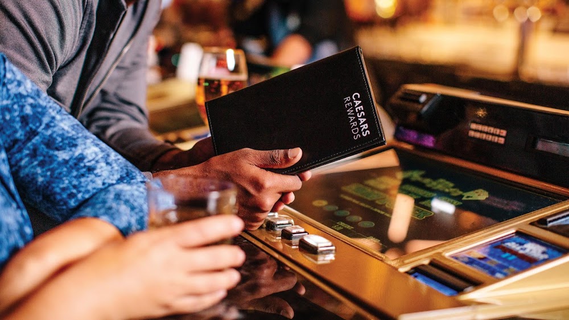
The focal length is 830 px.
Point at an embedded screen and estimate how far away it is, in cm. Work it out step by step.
Location: (412, 201)
Edge pixels: (293, 201), (564, 199)
Size in the image = √((564 - 293)² + (201 - 199)²) = 271 px
Physical size ≈ 36.6 cm
Distance = focal length · physical size / size in the image = 830 · 36.6 / 271 = 112.1 cm
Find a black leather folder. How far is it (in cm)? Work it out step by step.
Location: (302, 113)
Edge pixels: (210, 127), (374, 103)
Size in the image = √((374 - 210)² + (127 - 103)²) = 166 px
Physical size ≈ 20.8 cm
Distance = focal length · physical size / size in the image = 830 · 20.8 / 166 = 104.0 cm
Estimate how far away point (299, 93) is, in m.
1.052
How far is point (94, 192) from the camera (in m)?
0.929
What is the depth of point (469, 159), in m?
1.234
